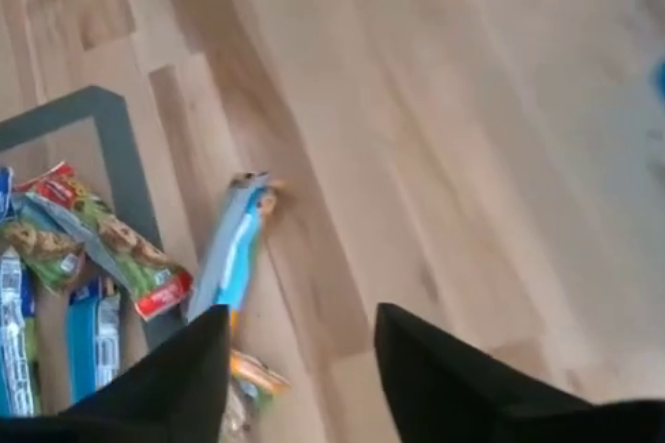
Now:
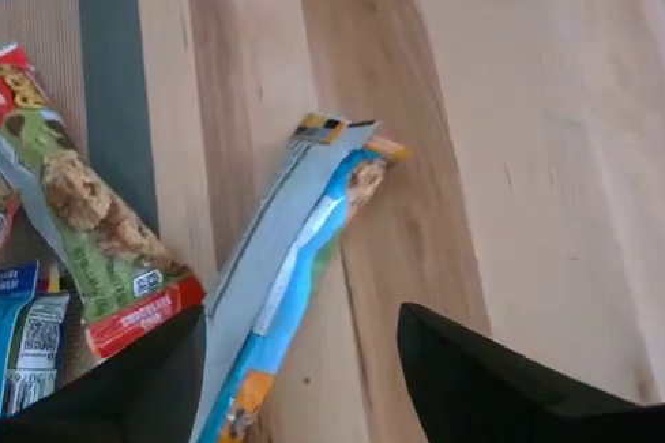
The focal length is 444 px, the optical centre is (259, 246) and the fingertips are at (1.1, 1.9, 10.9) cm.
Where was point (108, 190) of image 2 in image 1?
[133, 231]
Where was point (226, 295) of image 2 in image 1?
[204, 274]
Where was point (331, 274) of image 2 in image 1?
[261, 257]
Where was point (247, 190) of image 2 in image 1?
[209, 219]
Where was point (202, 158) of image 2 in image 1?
[181, 205]
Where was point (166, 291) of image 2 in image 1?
[173, 280]
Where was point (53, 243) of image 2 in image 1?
[107, 266]
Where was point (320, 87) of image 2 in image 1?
[240, 156]
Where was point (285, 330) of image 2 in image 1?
[238, 286]
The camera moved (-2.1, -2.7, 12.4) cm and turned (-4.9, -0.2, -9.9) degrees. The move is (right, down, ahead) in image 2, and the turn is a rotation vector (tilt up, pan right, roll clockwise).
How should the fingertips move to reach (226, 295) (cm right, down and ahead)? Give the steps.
Match in image 1: (204, 274)
Lens distortion: small
Without the rotation = (204, 274) rotated by (4.9, 0.2, 9.9) degrees = (205, 226)
Parallax in y = 226 - 295 = -69 px
Pixels from centre = 226 - 246 = -20 px
Depth = (focal length * move down - pixels from centre * move ahead) / parallax = (444 * (-2.7) - (-20) * 12.4) / (-69) = (-1198.8 - (-248)) / (-69) = -950.8 / (-69) = 13.8 cm
Right of the camera = (x - centre x) * depth / focal length = (226 - 259) * 13.8 / 444 = -1.0 cm
Down from the camera = (y - centre y) * depth / focal length = (295 - 246) * 13.8 / 444 = 1.5 cm
Offset = (right, down, depth) - fingertips = (-1.0, 1.5, 13.8) - (1.1, 1.9, 10.9) = (-2.1, -0.4, 2.9) cm
Between the fingers? no
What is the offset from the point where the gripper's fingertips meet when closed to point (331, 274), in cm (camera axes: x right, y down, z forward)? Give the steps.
Match in image 1: (261, 257)
Lens distortion: small
Without the rotation = (261, 257) rotated by (4.9, 0.2, 9.9) degrees = (264, 219)
Parallax in x = 264 - 331 = -67 px
Pixels from centre = 264 - 259 = 5 px
Depth = (focal length * move right - pixels from centre * move ahead) / parallax = (444 * (-2.1) - 5 * 12.4) / (-67) = (-932.4 - 62) / (-67) = -994.4 / (-67) = 14.8 cm
Right of the camera = (x - centre x) * depth / focal length = (331 - 259) * 14.8 / 444 = 2.4 cm
Down from the camera = (y - centre y) * depth / focal length = (274 - 246) * 14.8 / 444 = 0.9 cm
Offset = (right, down, depth) - fingertips = (2.4, 0.9, 14.8) - (1.1, 1.9, 10.9) = (1.3, -1.0, 3.9) cm
Between the fingers? no
